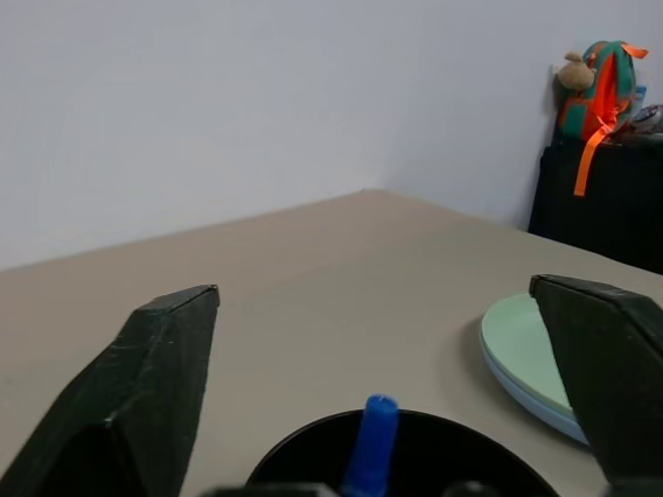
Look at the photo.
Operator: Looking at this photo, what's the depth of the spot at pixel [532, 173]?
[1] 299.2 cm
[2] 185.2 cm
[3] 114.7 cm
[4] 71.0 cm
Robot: [3] 114.7 cm
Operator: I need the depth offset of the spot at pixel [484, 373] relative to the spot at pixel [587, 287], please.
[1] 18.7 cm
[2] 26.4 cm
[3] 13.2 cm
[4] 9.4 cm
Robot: [2] 26.4 cm
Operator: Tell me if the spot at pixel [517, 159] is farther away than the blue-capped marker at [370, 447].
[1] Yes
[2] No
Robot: [1] Yes
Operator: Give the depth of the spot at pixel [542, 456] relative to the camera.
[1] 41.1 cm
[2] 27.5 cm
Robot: [2] 27.5 cm
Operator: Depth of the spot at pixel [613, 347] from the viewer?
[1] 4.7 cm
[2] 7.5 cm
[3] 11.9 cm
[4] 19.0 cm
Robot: [2] 7.5 cm
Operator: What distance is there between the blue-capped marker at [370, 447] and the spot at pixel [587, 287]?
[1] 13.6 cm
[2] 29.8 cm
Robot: [1] 13.6 cm
